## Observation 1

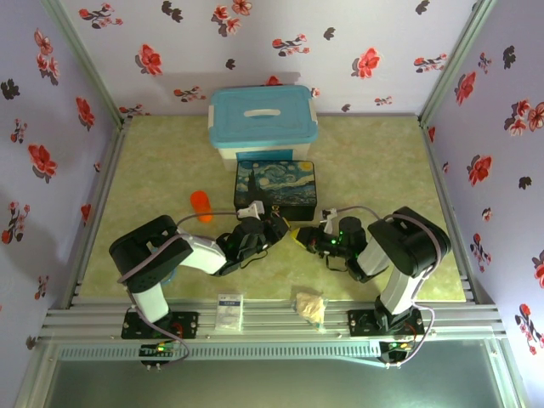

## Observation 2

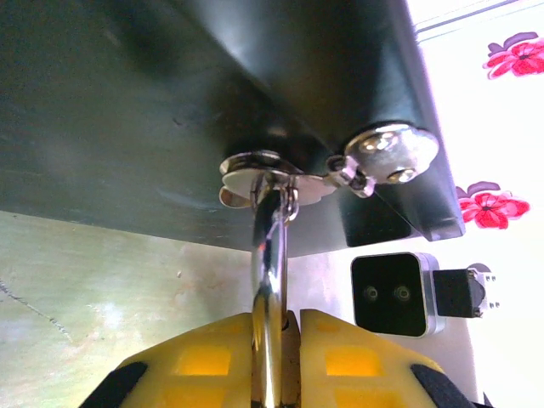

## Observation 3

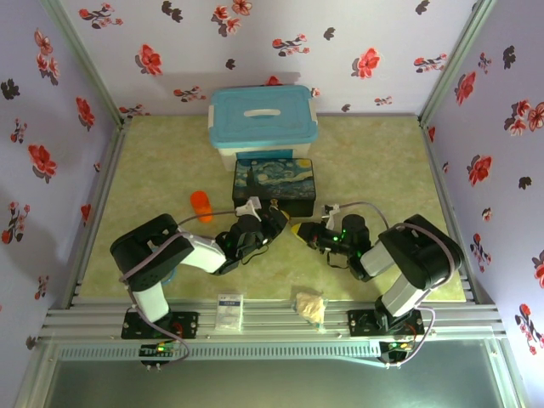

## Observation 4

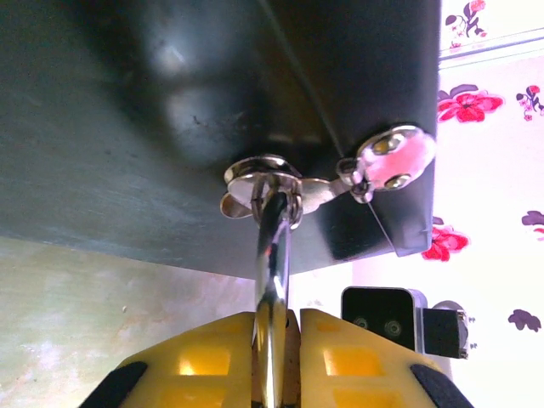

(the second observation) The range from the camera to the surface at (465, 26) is 25 inches.
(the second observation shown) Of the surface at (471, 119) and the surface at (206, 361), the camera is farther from the surface at (471, 119).
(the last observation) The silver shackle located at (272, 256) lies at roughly 3 inches from the camera.
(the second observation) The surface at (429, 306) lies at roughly 6 inches from the camera.
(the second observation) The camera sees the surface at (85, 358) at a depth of 4 inches.
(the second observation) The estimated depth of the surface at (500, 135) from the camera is 23 inches.
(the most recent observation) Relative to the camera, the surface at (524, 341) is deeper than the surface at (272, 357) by 18 inches.
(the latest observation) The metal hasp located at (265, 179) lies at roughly 3 inches from the camera.
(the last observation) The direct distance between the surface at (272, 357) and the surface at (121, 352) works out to 4 inches.
